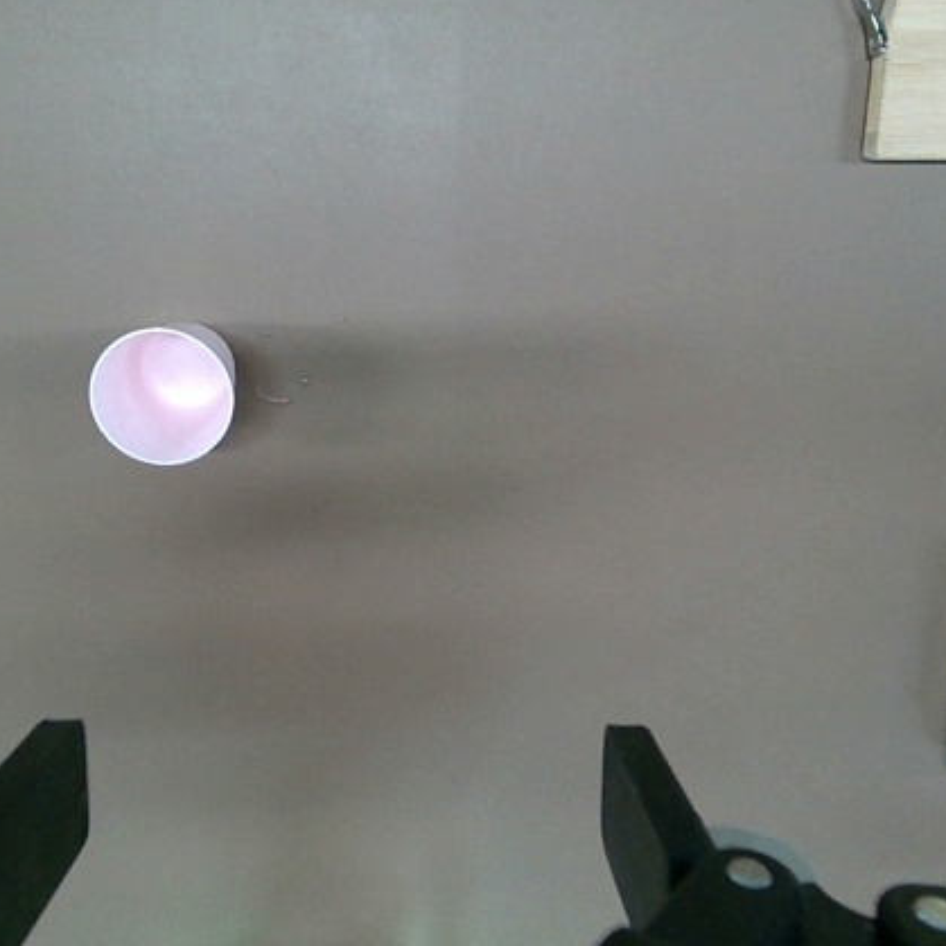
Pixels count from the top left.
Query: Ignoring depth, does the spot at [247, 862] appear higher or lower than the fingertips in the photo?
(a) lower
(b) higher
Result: (a)
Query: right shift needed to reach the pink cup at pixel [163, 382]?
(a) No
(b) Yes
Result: (a)
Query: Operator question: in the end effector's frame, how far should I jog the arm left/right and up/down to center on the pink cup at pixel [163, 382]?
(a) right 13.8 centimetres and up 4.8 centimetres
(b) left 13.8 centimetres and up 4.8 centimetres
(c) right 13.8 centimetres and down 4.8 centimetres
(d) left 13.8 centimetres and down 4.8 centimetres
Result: (b)
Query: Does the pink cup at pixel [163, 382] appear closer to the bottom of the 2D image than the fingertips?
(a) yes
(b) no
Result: (b)
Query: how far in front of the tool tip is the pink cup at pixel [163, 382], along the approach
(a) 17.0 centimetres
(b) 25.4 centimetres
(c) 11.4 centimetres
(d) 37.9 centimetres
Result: (d)
